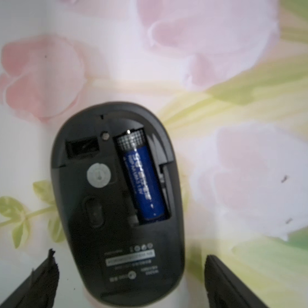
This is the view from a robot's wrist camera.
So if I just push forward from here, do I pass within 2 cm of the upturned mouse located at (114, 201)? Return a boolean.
false
